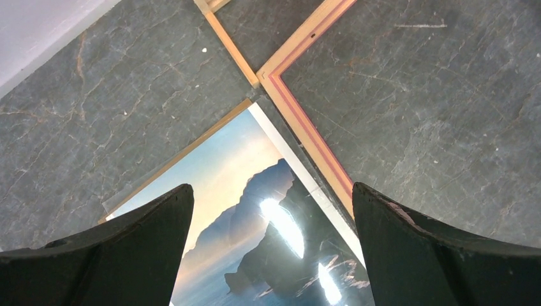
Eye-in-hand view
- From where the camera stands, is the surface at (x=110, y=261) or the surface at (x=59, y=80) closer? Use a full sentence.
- Between the surface at (x=110, y=261) and the surface at (x=59, y=80), the one more in the foreground is the surface at (x=110, y=261).
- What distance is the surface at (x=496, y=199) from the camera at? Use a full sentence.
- The camera sees the surface at (x=496, y=199) at a depth of 36.4 cm.
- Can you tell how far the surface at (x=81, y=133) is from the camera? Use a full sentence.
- The surface at (x=81, y=133) is at a depth of 43.4 cm.
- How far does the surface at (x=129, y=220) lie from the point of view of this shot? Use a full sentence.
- The distance between the lens and the surface at (x=129, y=220) is 9.2 cm.
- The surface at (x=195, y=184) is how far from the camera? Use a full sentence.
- The surface at (x=195, y=184) appears at a camera distance of 40.9 cm.
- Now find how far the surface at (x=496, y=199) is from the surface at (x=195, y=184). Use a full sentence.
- Going straight from the surface at (x=195, y=184) to the surface at (x=496, y=199) covers 41.5 cm.
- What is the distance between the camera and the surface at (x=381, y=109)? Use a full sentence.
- The surface at (x=381, y=109) is at a depth of 38.2 cm.
